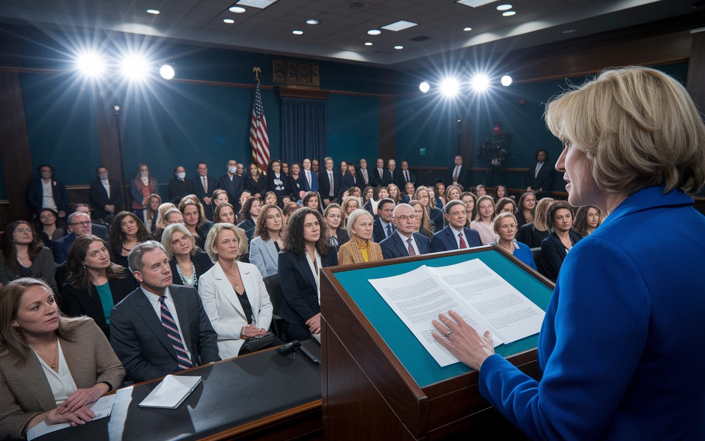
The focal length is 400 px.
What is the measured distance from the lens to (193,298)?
2.35 meters

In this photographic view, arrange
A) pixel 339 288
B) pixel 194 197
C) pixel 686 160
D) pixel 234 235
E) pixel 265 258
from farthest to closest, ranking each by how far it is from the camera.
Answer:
pixel 194 197, pixel 265 258, pixel 234 235, pixel 339 288, pixel 686 160

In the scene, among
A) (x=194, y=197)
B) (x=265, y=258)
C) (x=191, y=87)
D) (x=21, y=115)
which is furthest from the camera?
(x=191, y=87)

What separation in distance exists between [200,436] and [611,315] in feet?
4.32

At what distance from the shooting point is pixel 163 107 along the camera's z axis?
27.3ft

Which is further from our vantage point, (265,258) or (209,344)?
(265,258)

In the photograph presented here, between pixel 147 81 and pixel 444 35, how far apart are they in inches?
235

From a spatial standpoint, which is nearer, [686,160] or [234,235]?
[686,160]

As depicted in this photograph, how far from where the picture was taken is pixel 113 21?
6754 millimetres

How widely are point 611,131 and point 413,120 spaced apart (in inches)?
448

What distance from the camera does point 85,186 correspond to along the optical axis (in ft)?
24.8

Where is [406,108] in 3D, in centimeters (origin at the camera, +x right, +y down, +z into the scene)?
(155, -323, 1165)

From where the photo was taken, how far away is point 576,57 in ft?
25.8

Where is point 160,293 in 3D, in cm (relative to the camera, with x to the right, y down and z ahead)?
(-107, 41, 224)

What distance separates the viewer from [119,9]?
6.22 meters

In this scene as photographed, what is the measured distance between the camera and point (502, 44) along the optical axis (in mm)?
8055

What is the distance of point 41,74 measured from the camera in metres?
7.05

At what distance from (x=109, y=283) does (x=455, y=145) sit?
30.9 feet

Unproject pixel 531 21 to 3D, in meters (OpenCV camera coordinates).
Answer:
(3.13, -3.47, 7.04)

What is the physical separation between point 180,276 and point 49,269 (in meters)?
1.58

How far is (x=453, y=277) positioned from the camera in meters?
1.11

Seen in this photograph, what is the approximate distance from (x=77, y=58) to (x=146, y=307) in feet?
23.7

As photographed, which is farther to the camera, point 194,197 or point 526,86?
point 526,86
